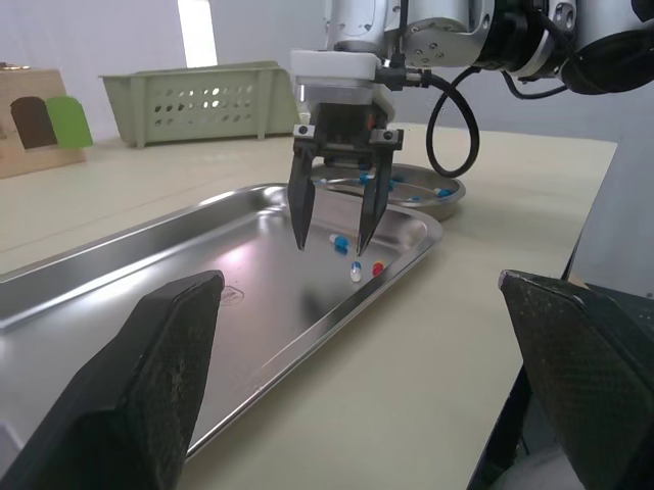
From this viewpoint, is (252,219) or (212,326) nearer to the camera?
(212,326)

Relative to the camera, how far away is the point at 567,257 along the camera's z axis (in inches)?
13.07

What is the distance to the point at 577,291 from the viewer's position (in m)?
0.078

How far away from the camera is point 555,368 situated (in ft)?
0.257

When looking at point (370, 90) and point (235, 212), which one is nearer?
point (370, 90)

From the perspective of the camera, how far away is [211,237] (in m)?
0.370

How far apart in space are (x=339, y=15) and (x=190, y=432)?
270 mm

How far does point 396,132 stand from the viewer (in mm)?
284

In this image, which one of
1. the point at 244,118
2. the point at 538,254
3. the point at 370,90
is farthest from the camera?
the point at 244,118

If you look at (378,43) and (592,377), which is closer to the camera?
(592,377)

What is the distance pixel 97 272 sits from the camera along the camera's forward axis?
297 millimetres

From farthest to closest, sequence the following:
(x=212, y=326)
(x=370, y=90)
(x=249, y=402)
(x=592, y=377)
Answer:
(x=370, y=90) > (x=249, y=402) > (x=212, y=326) > (x=592, y=377)

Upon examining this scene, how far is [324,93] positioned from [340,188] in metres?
0.168

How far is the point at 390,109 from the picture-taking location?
28.5 cm

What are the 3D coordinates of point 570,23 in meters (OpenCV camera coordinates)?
(0.178, -0.163, 0.293)

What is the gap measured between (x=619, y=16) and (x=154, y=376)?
35.6 cm

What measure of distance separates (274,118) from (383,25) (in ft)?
1.532

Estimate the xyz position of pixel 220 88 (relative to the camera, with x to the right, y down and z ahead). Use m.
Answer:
(-0.179, -0.261, 0.664)

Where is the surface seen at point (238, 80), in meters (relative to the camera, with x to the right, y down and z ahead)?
(-0.149, -0.273, 0.662)

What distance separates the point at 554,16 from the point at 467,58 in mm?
66

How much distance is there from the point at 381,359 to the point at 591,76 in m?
0.265

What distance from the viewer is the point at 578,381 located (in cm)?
7.1

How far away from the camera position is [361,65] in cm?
23.1
